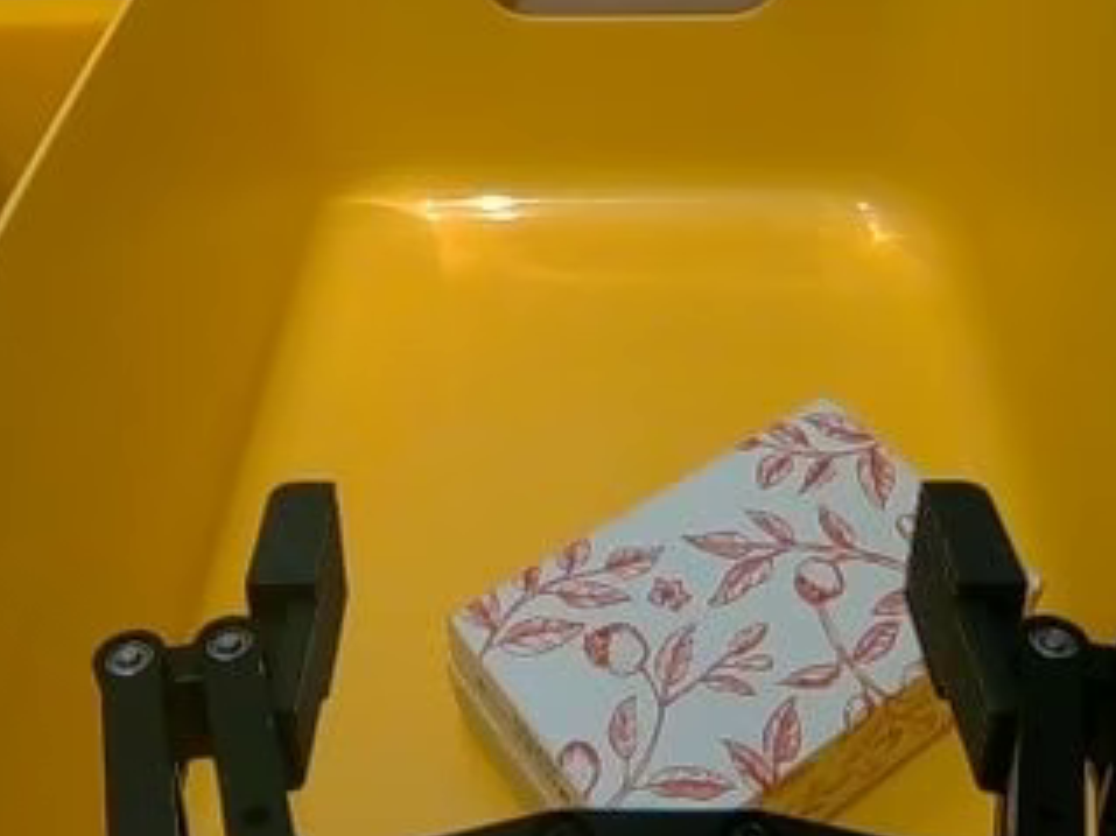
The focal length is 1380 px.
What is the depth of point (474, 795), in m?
0.273
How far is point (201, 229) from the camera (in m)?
0.318
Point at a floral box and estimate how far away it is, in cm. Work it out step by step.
Pixel: (715, 620)
Edge pixels: (641, 502), (797, 776)
Apparent size = sqrt((797 - 641)^2 + (776 - 502)^2) = 315 px
Real size: about 6.2 cm
Distance from the camera = focal length * real size / apparent size = 1380 * 6.2 / 315 = 27.2 cm
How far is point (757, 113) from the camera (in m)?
0.390
